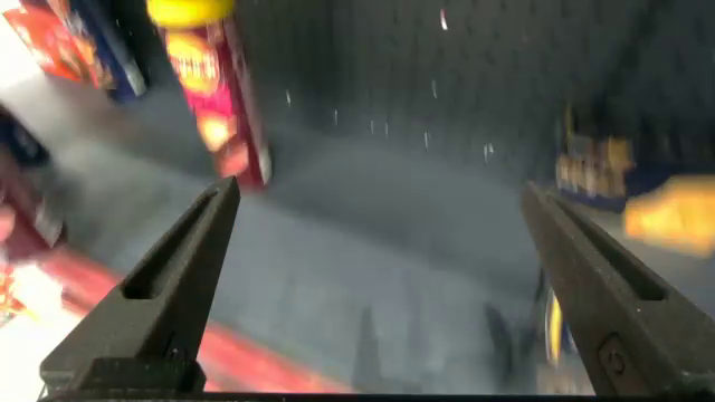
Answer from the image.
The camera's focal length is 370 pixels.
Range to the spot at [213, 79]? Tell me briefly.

Measured from the camera, the spot at [213, 79] is 12.5 in away.

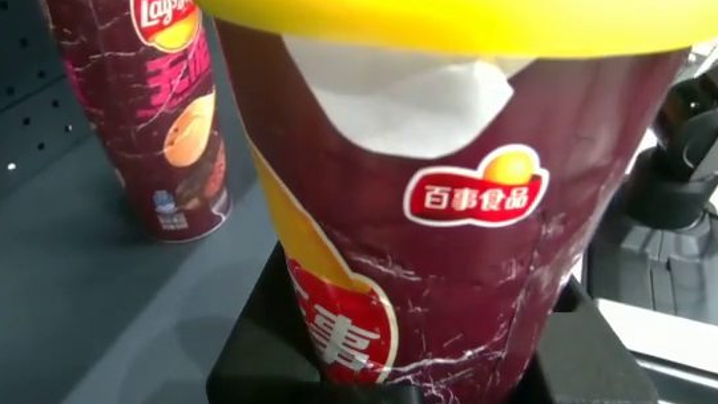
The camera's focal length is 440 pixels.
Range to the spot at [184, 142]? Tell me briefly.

Measured from the camera, the spot at [184, 142] is 9.8 in away.

